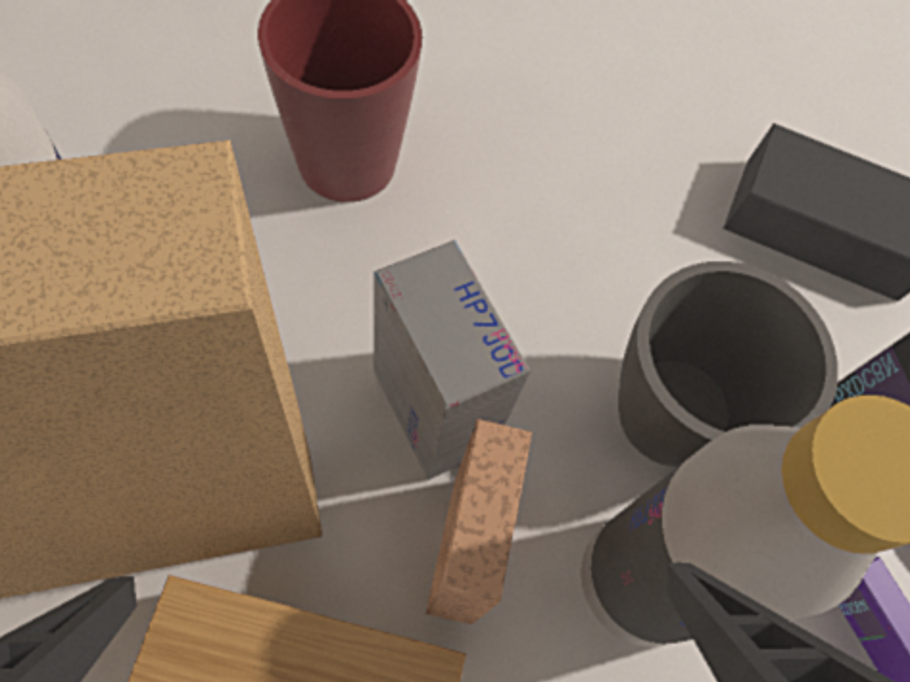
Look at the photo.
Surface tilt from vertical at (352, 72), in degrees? 7 degrees
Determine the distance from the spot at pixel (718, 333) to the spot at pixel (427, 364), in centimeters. 13 cm
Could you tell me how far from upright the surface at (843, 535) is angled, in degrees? 1 degree
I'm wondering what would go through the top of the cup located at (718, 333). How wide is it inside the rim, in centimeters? 6 cm
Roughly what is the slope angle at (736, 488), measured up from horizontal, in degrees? 70 degrees
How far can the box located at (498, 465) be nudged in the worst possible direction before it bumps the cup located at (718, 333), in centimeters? 5 cm
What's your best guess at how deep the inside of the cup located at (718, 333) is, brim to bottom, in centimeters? 6 cm
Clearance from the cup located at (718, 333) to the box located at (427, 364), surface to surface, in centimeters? 4 cm
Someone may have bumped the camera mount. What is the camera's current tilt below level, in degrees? 65 degrees
